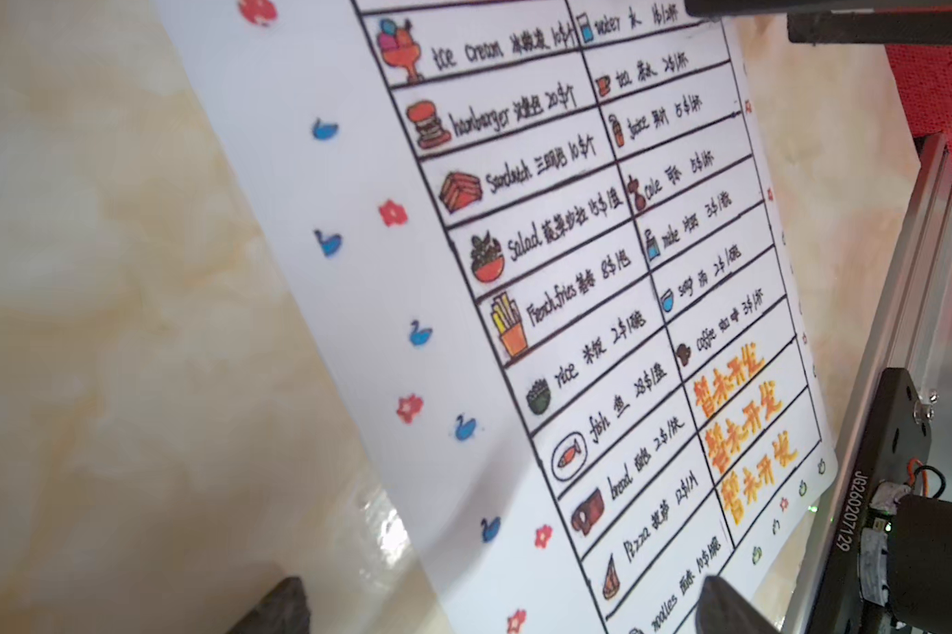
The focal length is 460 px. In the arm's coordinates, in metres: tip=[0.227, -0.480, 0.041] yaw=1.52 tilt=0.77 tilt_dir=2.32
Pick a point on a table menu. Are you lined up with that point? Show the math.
Table menu: at (566, 255)
Where the gripper would land if lowered straight down: (446, 555)
Error right in the image: about 0.040 m
Error up in the image: about 0.076 m
Image right, in the arm's axes = (cos(yaw), sin(yaw)) = (cos(1.52), sin(1.52)) = (0.051, 0.999)
Image up, in the arm's axes = (-sin(yaw), cos(yaw)) = (-0.999, 0.051)
Move = error right * image right + error up * image up = 0.040 * (0.051, 0.999) + 0.076 * (-0.999, 0.051) = (-0.074, 0.044) m
New position = tip + move = (0.227, -0.480) + (-0.074, 0.044) = (0.153, -0.436) m
Length of the move = sqrt((-0.074)^2 + 0.044^2) = 0.086 m
Lined up (within 0.02 m)? 0.086 >= 0.02, so no
